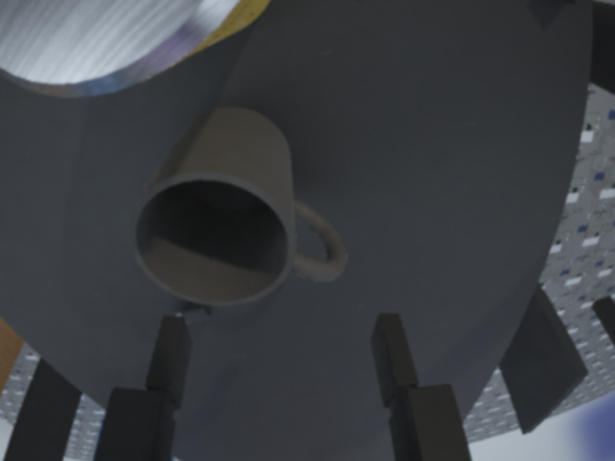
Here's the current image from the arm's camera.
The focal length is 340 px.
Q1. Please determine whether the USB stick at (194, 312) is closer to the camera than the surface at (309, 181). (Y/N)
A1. N.

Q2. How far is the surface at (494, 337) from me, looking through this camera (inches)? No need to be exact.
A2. I'd say 13 inches.

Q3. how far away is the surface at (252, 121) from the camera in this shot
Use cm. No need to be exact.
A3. 16 centimeters or so.

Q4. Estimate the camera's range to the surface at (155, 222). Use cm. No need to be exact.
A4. About 15 centimeters.

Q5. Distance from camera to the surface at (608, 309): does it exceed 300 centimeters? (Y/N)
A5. N.

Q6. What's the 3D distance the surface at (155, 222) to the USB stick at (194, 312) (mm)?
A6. ~126 millimeters

